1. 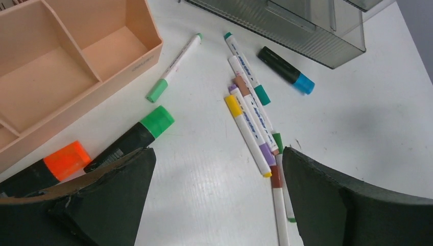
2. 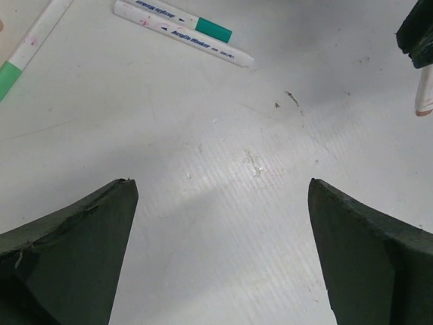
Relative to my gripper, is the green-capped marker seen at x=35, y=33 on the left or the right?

Left.

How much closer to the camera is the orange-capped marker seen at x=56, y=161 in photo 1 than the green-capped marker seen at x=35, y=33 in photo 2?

4.2 cm.

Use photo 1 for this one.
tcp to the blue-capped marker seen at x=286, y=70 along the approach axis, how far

21.2 cm.

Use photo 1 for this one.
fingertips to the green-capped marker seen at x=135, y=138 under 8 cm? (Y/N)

N.

